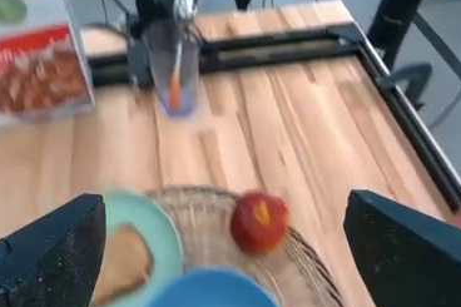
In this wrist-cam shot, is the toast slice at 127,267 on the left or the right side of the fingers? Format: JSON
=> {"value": "left"}
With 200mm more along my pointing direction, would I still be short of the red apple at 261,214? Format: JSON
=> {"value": true}
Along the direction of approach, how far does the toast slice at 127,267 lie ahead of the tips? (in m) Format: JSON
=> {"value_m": 0.310}
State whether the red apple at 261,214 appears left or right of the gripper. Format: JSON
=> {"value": "right"}
